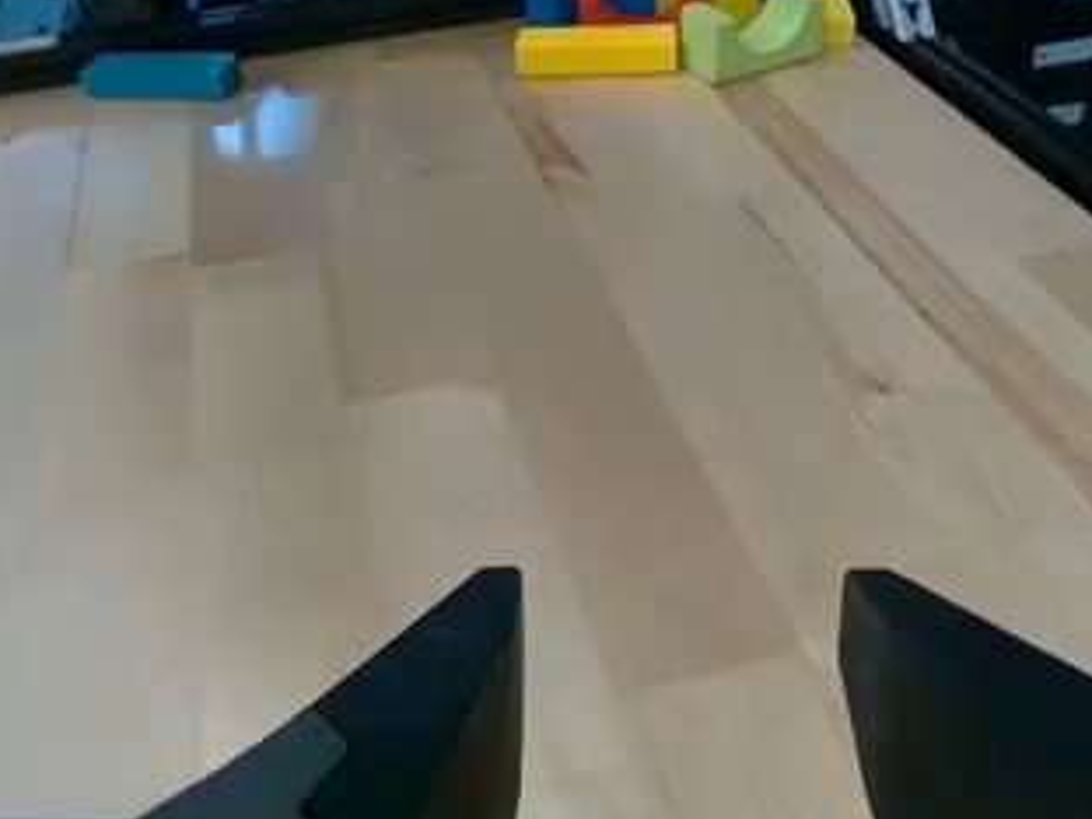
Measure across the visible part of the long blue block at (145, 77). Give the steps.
Physical span ≈ 7.8 cm
Edges: (82, 77), (239, 77)
Span in pixels = 239 - 82 = 157 px
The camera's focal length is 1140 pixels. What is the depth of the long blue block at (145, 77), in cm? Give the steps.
Distance = focal length · physical span / span in pixels = 1140 · 7.8 / 157 = 56.6 cm
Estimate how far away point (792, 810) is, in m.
0.24
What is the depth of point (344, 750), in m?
0.07
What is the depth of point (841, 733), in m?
0.25
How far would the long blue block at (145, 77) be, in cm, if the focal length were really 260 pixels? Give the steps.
Distance = focal length · physical span / span in pixels = 260 · 7.8 / 157 = 12.9 cm
